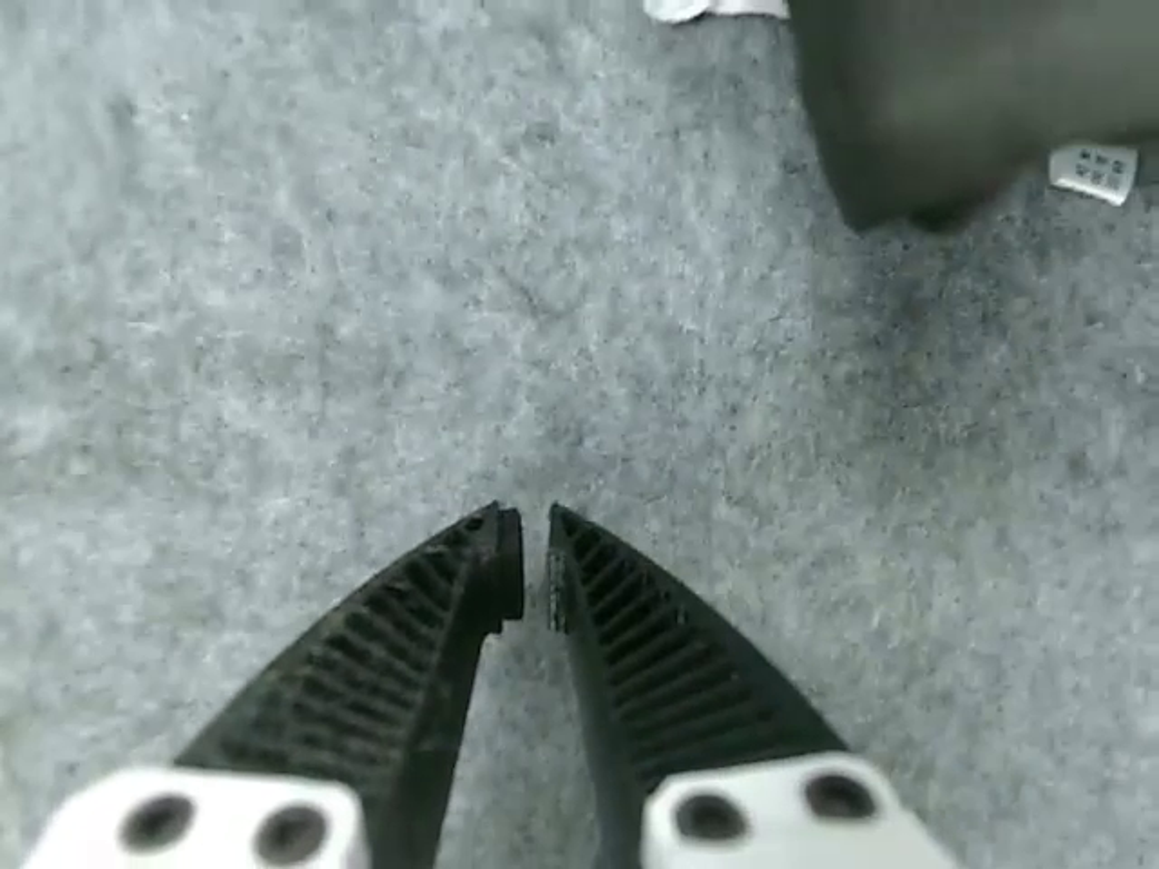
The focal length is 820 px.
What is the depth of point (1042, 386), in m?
0.152
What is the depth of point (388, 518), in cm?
13.4
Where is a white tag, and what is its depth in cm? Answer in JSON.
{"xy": [1096, 174], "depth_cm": 14.8}
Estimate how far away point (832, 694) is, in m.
0.144
